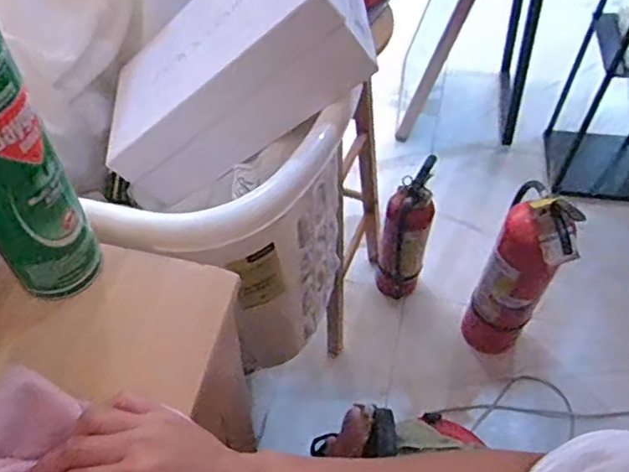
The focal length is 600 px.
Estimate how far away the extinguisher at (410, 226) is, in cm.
143.5
